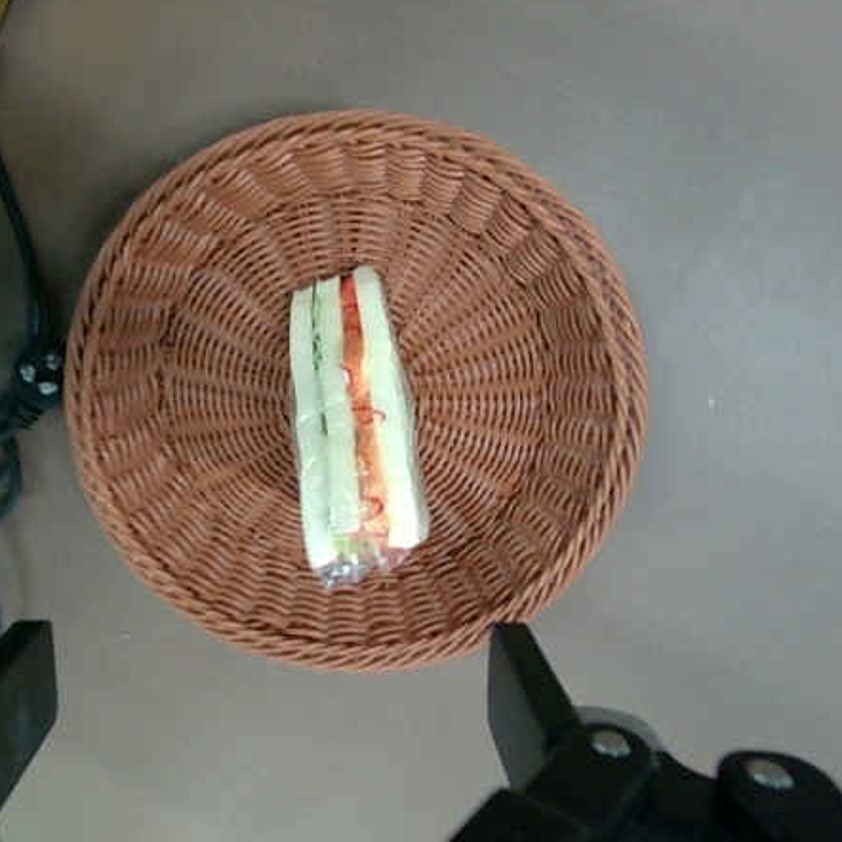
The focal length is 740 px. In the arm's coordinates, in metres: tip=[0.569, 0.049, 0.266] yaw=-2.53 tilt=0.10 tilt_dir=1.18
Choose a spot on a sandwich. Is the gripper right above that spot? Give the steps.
Sandwich: pixel (355, 429)
Spot straight below the gripper: (335, 426)
Offset right in the picture ≈ 0.009 m
Offset up in the picture ≈ -0.001 m
Picture right, in the arm's axes = (cos(yaw), sin(yaw)) = (cos(-2.53), sin(-2.53)) = (-0.819, -0.574)
Picture up, in the arm's axes = (-sin(yaw), cos(yaw)) = (0.574, -0.819)
Move = offset right × picture right + offset up × picture up = 0.009 × (-0.819, -0.574) + (-0.001) × (0.574, -0.819) = (-0.008, -0.004) m
New position = tip + move = (0.569, 0.049) + (-0.008, -0.004) = (0.561, 0.045) m
Length of the move = √((-0.008)² + (-0.004)²) = 0.009 m
Lined up (within 0.02 m)? 0.009 < 0.02, so yes
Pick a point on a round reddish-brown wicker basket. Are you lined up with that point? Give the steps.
Round reddish-brown wicker basket: pixel (157, 309)
Spot straight below the gripper: (335, 426)
Offset right in the picture ≈ -0.101 m
Offset up in the picture ≈ 0.045 m
Picture right, in the arm's axes = (cos(yaw), sin(yaw)) = (cos(-2.53), sin(-2.53)) = (-0.819, -0.574)
Picture up, in the arm's axes = (-sin(yaw), cos(yaw)) = (0.574, -0.819)
Move = offset right × picture right + offset up × picture up = -0.101 × (-0.819, -0.574) + 0.045 × (0.574, -0.819) = (0.109, 0.021) m
New position = tip + move = (0.569, 0.049) + (0.109, 0.021) = (0.678, 0.070) m
Length of the move = √(0.109² + 0.021²) = 0.111 m
Lined up (within 0.02 m)? 0.111 ≥ 0.02, so no
